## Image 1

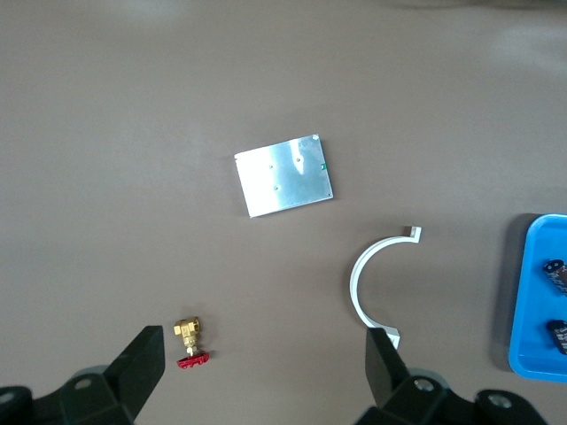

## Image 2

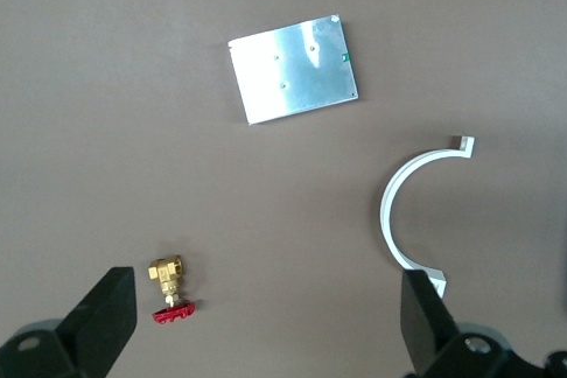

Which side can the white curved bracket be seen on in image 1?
Right.

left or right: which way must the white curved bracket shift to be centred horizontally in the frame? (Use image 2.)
Left.

